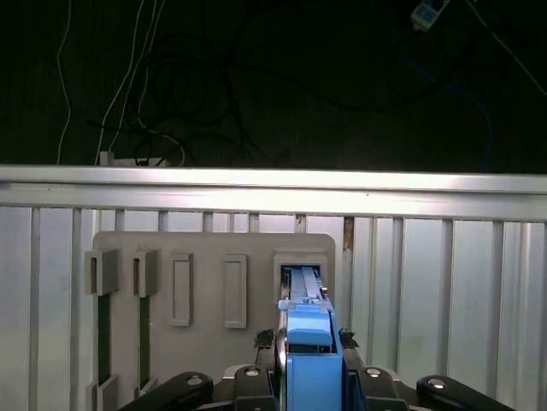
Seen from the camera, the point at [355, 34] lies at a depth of 1.09 meters.
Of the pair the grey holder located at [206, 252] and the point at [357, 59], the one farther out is the point at [357, 59].
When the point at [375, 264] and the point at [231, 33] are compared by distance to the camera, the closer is the point at [375, 264].
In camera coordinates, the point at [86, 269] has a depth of 0.27 meters.
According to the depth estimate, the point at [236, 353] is 0.28 meters from the camera.
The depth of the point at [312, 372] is 0.13 meters.
